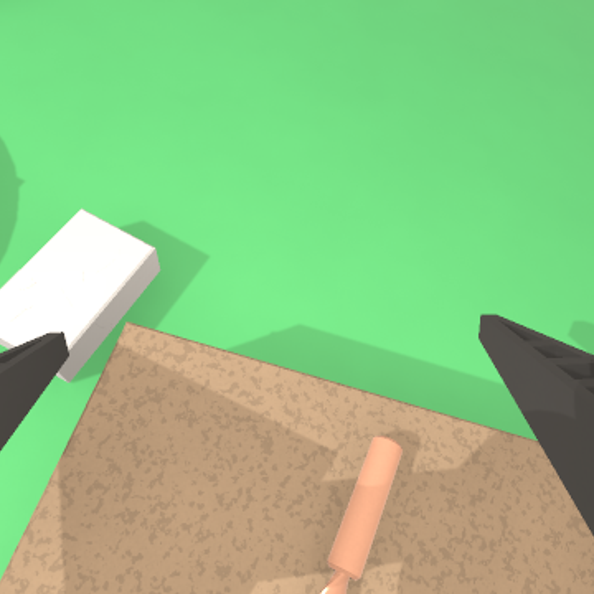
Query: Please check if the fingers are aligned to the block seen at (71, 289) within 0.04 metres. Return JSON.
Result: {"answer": false}
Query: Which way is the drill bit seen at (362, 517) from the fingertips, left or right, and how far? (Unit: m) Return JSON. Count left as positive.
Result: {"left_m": -0.020}
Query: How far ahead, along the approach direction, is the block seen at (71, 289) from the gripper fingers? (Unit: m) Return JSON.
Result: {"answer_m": 0.044}
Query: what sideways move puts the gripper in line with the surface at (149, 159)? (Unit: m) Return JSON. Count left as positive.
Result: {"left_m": 0.063}
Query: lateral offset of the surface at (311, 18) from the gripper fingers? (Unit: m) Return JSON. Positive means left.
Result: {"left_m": -0.012}
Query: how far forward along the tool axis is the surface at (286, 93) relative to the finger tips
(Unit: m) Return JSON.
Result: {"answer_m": 0.164}
